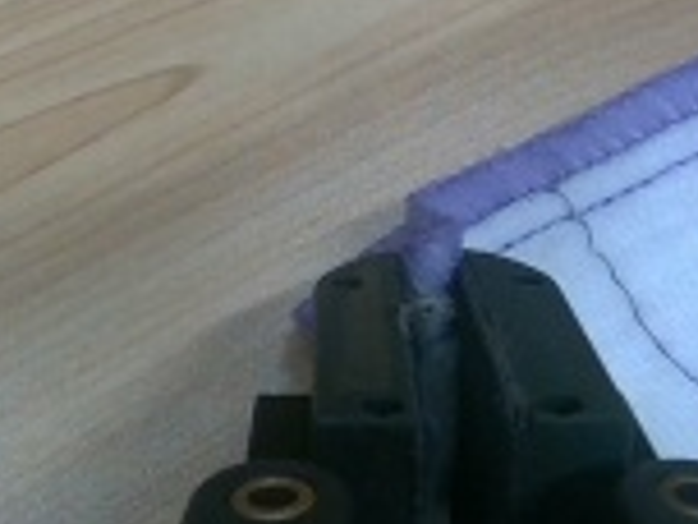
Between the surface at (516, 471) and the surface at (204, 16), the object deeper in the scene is the surface at (204, 16).
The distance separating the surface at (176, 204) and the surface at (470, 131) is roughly 3.9 cm.
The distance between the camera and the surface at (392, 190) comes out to 12.6 cm.
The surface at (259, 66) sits 13.3 cm from the camera.
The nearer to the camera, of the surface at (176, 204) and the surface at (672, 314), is the surface at (672, 314).
